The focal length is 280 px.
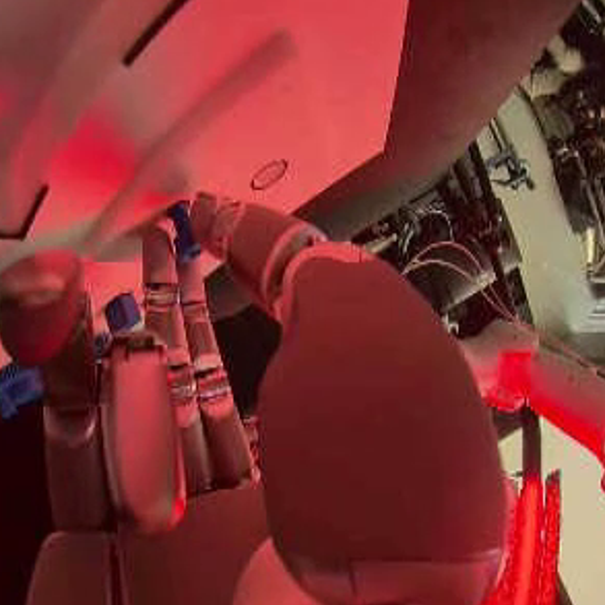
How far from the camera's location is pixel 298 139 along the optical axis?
13.8cm

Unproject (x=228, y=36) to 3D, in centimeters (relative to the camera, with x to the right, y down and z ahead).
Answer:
(-1.9, -6.1, 6.4)

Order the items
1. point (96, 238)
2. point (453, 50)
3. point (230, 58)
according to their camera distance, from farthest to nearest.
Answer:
point (453, 50) > point (96, 238) > point (230, 58)

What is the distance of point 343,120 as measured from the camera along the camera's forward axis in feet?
0.485

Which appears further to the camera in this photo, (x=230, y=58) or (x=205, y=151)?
(x=205, y=151)

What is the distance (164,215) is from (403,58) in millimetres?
140

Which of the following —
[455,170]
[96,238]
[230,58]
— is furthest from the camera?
[455,170]

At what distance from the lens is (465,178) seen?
0.532 metres

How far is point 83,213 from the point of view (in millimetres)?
82

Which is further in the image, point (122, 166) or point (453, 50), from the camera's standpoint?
point (453, 50)

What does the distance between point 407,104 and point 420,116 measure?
0.132ft

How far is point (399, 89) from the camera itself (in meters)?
0.154

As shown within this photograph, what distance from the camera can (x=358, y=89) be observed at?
0.416 ft

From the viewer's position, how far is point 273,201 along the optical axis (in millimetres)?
185

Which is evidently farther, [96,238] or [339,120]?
[339,120]

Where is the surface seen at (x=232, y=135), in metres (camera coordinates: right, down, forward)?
(-0.027, -0.054, 0.102)

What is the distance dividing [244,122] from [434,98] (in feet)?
0.567

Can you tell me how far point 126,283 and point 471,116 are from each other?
0.371 m

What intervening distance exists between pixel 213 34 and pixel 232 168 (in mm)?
61

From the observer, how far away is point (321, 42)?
87 millimetres

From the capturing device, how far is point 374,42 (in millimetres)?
101

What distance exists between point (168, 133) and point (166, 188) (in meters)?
0.026

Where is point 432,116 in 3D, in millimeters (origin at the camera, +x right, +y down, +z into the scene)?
(122, -135, 223)
